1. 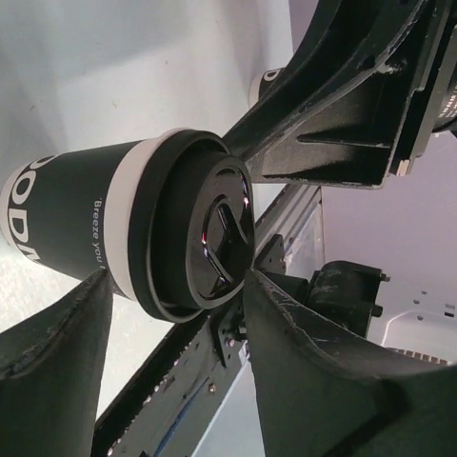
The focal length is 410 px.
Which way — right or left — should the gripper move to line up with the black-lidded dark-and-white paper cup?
left
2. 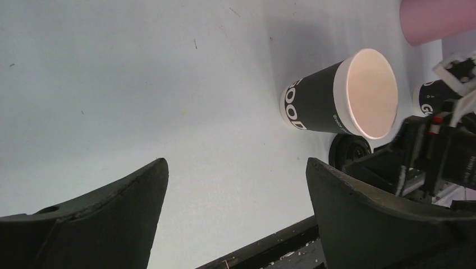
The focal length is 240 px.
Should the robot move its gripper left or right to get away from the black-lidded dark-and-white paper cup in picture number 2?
left
